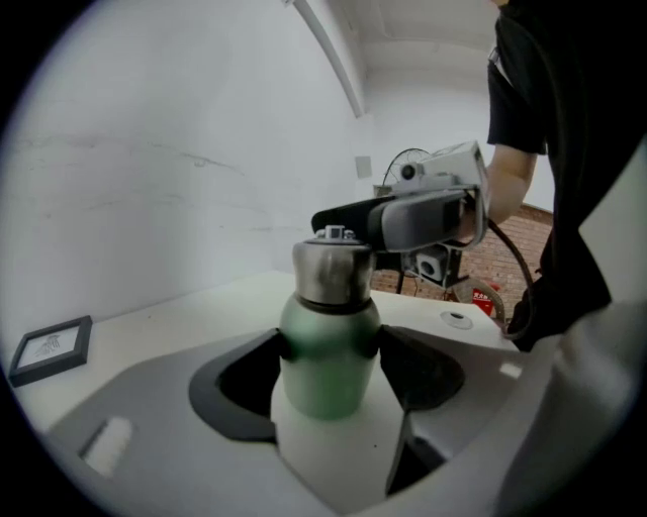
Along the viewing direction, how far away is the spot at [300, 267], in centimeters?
9.2 centimeters
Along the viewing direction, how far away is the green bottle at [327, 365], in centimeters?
8.7 centimeters
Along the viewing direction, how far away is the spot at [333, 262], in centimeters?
8.3 centimeters
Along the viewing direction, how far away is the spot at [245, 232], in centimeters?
37.6 centimeters
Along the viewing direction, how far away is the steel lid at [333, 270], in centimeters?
8.4 centimeters
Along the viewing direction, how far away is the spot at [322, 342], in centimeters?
8.6 centimeters
